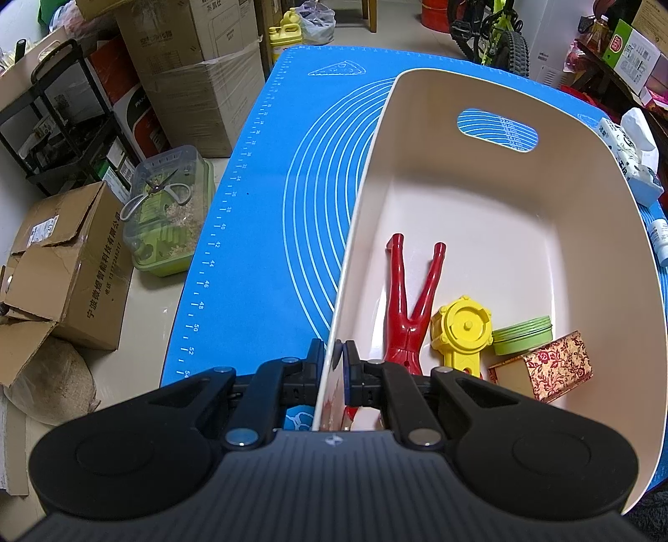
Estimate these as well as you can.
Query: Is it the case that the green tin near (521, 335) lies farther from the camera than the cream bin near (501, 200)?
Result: No.
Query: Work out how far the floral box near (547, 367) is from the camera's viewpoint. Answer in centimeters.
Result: Estimated at 16.2 cm.
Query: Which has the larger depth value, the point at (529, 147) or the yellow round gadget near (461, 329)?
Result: The point at (529, 147) is the more distant one.
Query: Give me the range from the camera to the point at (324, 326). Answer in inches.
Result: Close to 9.4 in.
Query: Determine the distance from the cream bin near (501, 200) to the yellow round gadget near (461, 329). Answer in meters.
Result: They're about 0.165 m apart.
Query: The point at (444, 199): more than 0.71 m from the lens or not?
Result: No.
